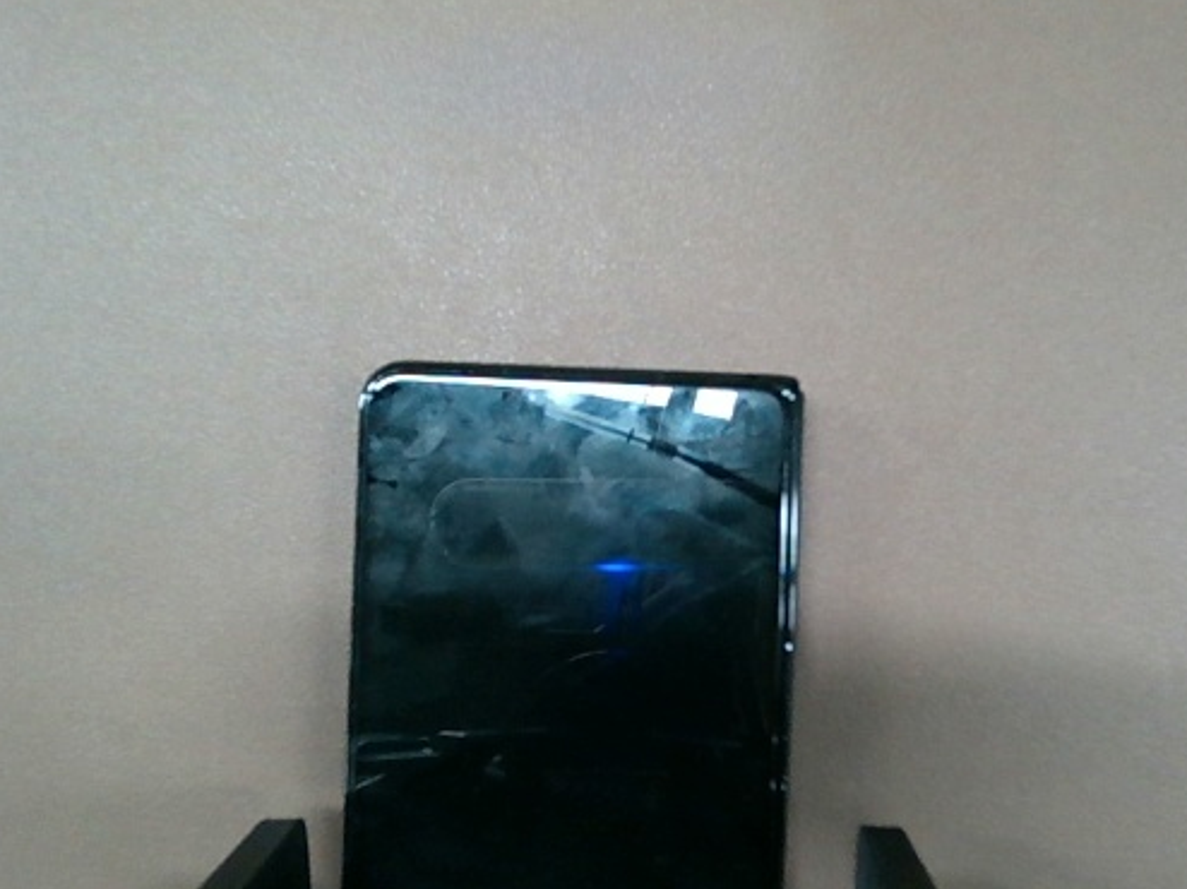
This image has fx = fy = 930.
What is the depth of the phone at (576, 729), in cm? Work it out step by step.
Physical span ≈ 7.1 cm
Edges: (350, 721), (787, 737)
Span in pixels = √((787 - 350)² + (737 - 721)²) = 437 px
Distance from the camera = focal length × physical span / span in pixels = 930 × 7.1 / 437 = 15.1 cm
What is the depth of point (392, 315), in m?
0.159
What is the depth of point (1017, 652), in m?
0.162
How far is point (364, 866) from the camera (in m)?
0.151
